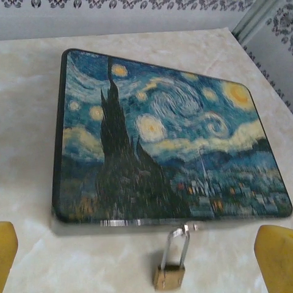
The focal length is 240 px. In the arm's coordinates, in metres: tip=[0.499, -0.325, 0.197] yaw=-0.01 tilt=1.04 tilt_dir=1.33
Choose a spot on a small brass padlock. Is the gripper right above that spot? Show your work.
Small brass padlock: pixel (169, 275)
Spot straight below the gripper: (69, 268)
Error right in the image ≈ 0.096 m
Error up in the image ≈ -0.005 m
Image right, in the arm's axes = (cos(yaw), sin(yaw)) = (cos(-0.01), sin(-0.01)) = (1.000, -0.010)
Image up, in the arm's axes = (-sin(yaw), cos(yaw)) = (0.010, 1.000)
Move = error right × image right + error up × image up = 0.096 × (1.000, -0.010) + (-0.005) × (0.010, 1.000) = (0.096, -0.006) m
New position = tip + move = (0.499, -0.325) + (0.096, -0.006) = (0.595, -0.331) m
Length of the move = √(0.096² + (-0.006)²) = 0.096 m
Lined up (within 0.02 m)? 0.096 ≥ 0.02, so no
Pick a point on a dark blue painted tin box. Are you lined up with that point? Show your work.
Dark blue painted tin box: pixel (162, 135)
Spot straight below the gripper: (69, 268)
Error right in the image ≈ 0.060 m
Error up in the image ≈ 0.115 m
Image right, in the arm's axes = (cos(yaw), sin(yaw)) = (cos(-0.01), sin(-0.01)) = (1.000, -0.010)
Image up, in the arm's axes = (-sin(yaw), cos(yaw)) = (0.010, 1.000)
Move = error right × image right + error up × image up = 0.060 × (1.000, -0.010) + 0.115 × (0.010, 1.000) = (0.061, 0.114) m
New position = tip + move = (0.499, -0.325) + (0.061, 0.114) = (0.560, -0.211) m
Length of the move = √(0.061² + 0.114²) = 0.129 m
Lined up (within 0.02 m)? 0.129 ≥ 0.02, so no
